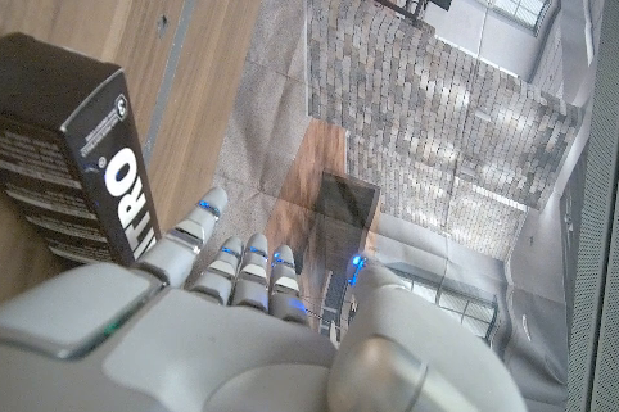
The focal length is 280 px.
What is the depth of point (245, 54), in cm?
52.3
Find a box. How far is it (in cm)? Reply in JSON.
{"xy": [45, 141], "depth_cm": 9.7}
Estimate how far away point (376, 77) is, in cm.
61.0
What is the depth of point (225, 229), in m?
0.512
